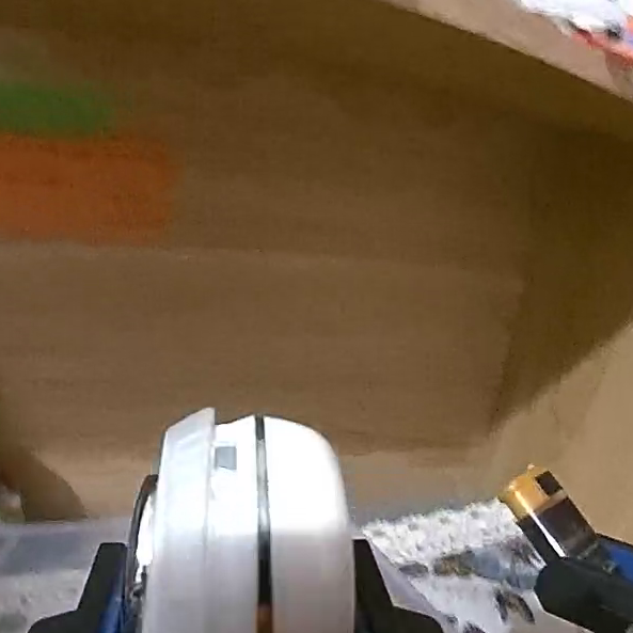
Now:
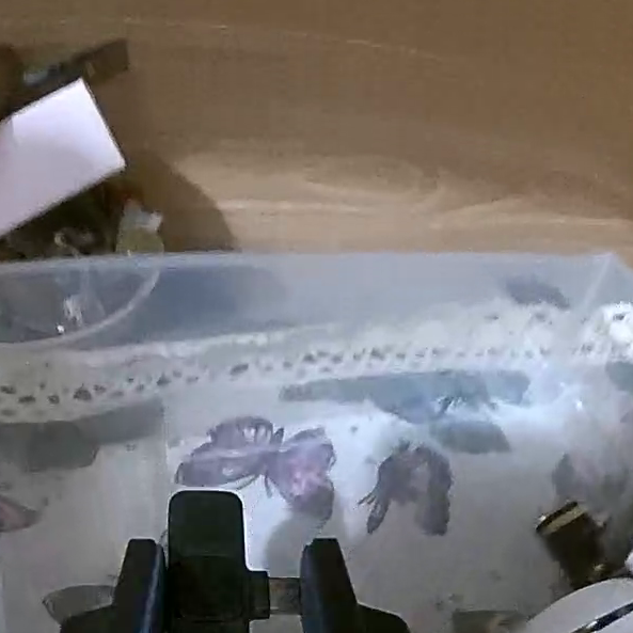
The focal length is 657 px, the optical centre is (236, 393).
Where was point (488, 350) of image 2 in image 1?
hidden
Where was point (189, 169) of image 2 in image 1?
[46, 459]
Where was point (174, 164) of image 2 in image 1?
[36, 456]
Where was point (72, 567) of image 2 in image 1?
out of view
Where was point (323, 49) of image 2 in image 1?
[129, 371]
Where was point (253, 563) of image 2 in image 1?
out of view
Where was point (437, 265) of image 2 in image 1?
hidden
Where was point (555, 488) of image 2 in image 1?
out of view
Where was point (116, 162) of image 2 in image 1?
out of view
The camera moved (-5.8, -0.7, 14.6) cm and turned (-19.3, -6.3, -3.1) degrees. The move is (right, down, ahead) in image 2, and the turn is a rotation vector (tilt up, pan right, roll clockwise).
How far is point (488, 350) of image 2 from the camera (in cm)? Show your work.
Match in image 1: hidden, so can't triangulate
Depth by eye ≈ 29.4 cm
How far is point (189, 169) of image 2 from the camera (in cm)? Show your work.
Match in image 1: (46, 459)
Lens distortion: too large to triangulate
Depth by eye ≈ 29.0 cm
